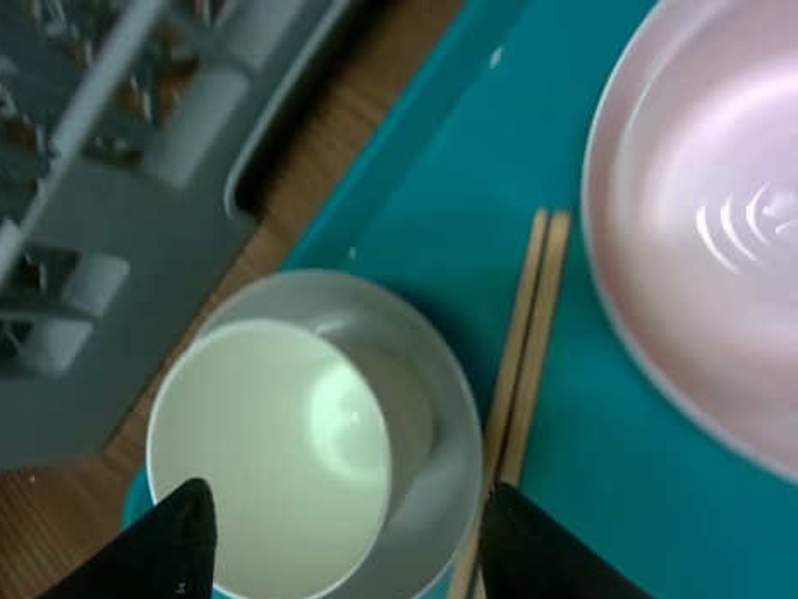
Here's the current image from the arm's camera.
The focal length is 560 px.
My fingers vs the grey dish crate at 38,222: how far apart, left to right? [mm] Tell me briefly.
Around 100mm left.
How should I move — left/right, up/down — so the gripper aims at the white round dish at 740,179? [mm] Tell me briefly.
Just 130mm right and 33mm up.
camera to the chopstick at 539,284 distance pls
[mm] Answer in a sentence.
It's 205mm away.
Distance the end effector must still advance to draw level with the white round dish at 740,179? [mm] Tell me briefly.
113mm from the fingertips.
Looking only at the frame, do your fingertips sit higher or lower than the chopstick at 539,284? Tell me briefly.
The fingertips are lower in the frame.
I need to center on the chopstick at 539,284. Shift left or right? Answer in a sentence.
The answer is right.
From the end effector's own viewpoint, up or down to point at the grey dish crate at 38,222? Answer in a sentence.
Shift up, then it points at the grey dish crate at 38,222.
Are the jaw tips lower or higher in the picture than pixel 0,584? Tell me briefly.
The jaw tips are higher in the picture.
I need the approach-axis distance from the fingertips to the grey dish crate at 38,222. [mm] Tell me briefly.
Close to 101mm.
